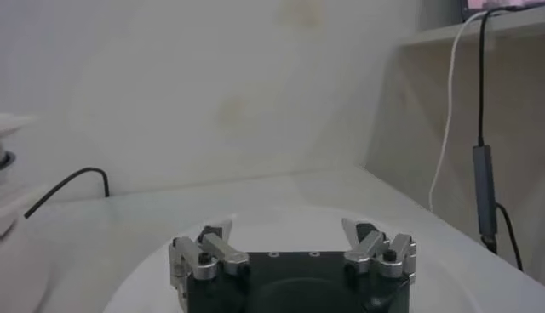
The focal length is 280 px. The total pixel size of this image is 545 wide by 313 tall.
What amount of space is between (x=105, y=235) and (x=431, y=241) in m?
0.444

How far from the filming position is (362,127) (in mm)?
604

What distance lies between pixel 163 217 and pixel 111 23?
33.4cm

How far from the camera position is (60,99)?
48.1 cm

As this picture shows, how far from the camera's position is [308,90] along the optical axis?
0.559 meters

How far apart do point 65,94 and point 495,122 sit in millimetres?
884

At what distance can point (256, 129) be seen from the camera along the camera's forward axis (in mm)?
562

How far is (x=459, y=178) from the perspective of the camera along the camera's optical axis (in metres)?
0.679

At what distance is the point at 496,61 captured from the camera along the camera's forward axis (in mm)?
590

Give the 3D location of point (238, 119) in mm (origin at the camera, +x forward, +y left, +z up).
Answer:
(549, 70, 83)

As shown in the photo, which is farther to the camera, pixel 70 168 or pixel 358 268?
pixel 70 168

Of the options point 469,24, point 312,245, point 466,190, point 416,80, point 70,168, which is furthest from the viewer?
point 466,190

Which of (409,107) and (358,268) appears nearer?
(358,268)

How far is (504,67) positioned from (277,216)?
0.594 meters

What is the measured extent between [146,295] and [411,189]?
24.02 inches

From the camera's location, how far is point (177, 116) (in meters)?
0.525

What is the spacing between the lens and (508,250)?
63.7 centimetres

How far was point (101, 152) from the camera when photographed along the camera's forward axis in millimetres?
517

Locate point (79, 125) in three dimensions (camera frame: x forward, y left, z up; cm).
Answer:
(49.7, 34.9, 6.5)

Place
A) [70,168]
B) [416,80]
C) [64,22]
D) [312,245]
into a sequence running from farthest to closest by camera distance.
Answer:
[416,80] → [70,168] → [64,22] → [312,245]

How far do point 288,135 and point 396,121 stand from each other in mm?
245

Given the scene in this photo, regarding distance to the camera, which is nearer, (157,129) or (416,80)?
(157,129)

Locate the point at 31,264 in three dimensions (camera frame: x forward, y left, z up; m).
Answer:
(0.274, 0.240, -0.102)
